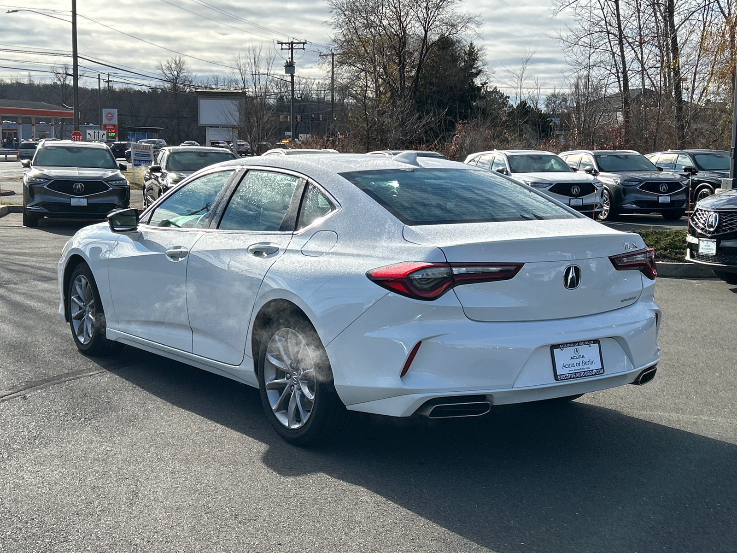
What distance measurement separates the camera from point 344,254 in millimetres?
4188

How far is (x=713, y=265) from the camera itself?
9.66m

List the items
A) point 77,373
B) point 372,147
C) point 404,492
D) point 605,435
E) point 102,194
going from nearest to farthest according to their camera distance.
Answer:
point 404,492 → point 605,435 → point 77,373 → point 102,194 → point 372,147

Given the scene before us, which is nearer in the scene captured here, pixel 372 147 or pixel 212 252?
pixel 212 252

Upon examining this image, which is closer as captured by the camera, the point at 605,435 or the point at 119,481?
the point at 119,481

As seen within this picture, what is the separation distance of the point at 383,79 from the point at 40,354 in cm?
4219

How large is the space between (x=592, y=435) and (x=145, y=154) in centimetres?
2948

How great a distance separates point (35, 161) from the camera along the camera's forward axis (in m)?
18.3

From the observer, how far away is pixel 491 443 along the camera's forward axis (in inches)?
179

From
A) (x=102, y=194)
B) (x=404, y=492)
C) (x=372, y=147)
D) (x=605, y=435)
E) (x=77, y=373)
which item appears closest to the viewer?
(x=404, y=492)

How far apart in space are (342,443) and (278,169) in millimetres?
1723

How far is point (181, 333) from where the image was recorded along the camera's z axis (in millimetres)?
5277

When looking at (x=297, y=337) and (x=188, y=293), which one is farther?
(x=188, y=293)

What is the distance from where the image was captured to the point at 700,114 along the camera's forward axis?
31.1 m

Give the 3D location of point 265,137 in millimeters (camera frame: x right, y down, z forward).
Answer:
(-3922, -5268, 30375)

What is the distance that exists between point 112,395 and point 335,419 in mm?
1968

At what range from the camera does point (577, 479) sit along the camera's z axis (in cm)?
399

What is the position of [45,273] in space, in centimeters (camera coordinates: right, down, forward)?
(-427, -3, 1058)

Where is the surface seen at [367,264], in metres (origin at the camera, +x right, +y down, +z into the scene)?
(0.00, -0.06, 4.00)

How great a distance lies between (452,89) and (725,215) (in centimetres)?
4138

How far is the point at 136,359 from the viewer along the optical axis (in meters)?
6.47

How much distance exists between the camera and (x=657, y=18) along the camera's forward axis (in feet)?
101

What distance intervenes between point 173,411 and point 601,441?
2.63 metres
